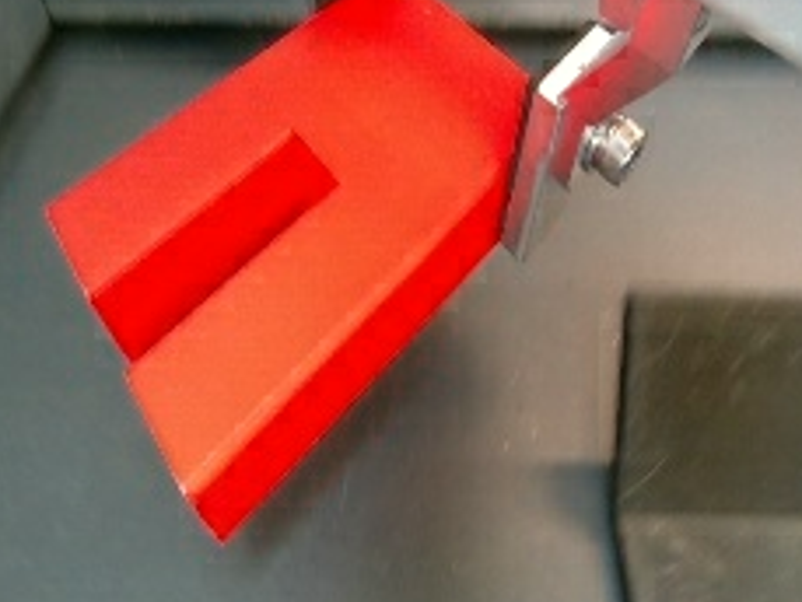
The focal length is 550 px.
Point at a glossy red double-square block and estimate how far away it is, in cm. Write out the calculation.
Location: (250, 267)
Endpoints: (130, 380), (475, 36)
Apparent size = √((475 − 130)² + (380 − 36)²) = 487 px
True size ≈ 10.7 cm
Distance = focal length × true size / apparent size = 550 × 10.7 / 487 = 12.1 cm
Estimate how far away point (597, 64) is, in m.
0.11
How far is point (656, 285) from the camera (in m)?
0.17
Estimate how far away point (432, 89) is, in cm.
14.3
